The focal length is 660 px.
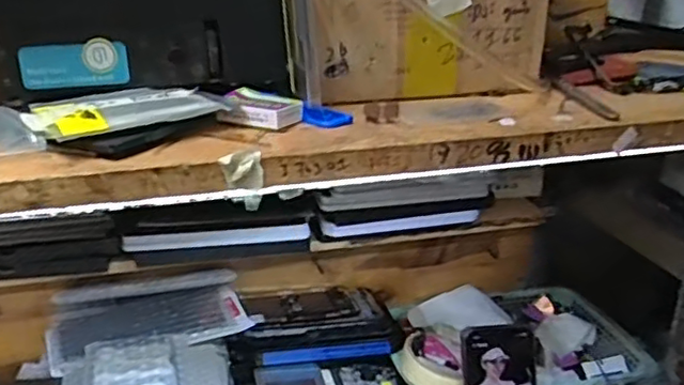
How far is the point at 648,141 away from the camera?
0.409 meters

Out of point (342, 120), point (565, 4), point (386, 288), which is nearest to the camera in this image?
point (342, 120)

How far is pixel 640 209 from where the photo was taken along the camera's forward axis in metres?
0.709

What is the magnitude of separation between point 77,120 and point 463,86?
0.246 metres

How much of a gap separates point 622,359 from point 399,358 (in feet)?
0.795

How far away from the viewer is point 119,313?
25.81 inches

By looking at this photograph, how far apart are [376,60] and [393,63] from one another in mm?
12

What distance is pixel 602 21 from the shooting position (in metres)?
0.568

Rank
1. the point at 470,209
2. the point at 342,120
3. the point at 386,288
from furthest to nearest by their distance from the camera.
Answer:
the point at 386,288, the point at 470,209, the point at 342,120

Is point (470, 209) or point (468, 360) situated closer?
point (468, 360)

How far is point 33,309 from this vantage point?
685 mm

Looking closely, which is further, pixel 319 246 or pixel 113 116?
pixel 319 246

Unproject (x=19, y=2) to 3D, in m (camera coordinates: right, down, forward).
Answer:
(-0.189, -0.111, 0.392)

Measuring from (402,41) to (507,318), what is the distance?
1.479ft

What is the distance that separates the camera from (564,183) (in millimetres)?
791

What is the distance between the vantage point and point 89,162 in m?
0.337

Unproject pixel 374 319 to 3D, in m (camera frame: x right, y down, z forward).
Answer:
(0.035, 0.136, 0.707)

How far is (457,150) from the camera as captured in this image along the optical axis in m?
0.373

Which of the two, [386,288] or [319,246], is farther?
[386,288]

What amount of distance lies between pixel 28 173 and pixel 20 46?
0.114 meters

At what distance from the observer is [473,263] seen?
79.1 centimetres

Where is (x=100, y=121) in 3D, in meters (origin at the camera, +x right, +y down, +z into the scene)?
(-0.127, -0.037, 0.351)

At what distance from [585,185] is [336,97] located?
1.447ft
